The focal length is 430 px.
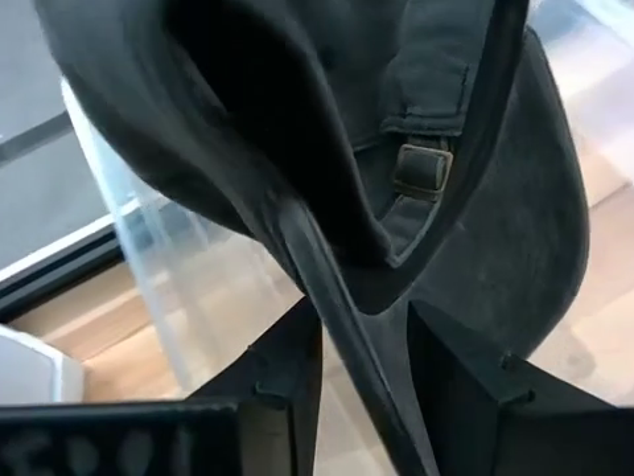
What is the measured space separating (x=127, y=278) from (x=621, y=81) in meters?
0.380

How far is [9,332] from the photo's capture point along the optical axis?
0.897 ft

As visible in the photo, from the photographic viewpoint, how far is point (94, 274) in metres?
0.302

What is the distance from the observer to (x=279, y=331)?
0.272 ft

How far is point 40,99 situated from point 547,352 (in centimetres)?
187.3

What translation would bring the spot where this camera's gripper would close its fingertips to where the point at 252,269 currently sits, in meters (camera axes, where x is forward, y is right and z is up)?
(0.180, -0.056, -0.001)

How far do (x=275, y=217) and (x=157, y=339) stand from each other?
231 mm

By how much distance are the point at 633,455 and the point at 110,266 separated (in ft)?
1.040

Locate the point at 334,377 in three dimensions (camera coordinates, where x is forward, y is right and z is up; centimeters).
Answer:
(25.6, 1.1, -8.4)

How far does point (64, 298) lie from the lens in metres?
0.300

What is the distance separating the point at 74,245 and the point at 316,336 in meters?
0.268

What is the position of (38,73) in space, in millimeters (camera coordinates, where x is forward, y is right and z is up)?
(1655, -1058, 627)

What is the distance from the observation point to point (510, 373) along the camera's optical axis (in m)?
0.066

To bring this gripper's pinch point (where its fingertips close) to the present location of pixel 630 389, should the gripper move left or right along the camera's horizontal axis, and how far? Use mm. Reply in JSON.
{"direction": "right", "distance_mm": 162}

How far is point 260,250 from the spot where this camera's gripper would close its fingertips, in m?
0.190

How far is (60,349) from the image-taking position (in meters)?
0.288

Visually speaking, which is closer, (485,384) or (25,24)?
(485,384)

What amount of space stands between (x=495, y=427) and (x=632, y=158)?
11.79 inches

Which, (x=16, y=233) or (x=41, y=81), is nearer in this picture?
(x=16, y=233)

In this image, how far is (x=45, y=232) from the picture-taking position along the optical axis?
4.523 feet

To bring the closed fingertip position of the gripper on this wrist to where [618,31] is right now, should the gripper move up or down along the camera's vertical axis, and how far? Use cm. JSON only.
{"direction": "up", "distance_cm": 17.8}

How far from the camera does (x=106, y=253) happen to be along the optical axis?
0.967 feet

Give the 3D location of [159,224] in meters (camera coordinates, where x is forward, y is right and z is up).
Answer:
(0.310, -0.113, 0.010)

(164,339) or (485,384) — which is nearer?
(485,384)

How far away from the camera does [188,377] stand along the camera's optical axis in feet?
0.881

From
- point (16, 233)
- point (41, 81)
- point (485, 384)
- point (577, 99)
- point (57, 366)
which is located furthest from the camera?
point (41, 81)

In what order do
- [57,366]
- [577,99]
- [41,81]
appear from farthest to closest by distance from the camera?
1. [41,81]
2. [577,99]
3. [57,366]
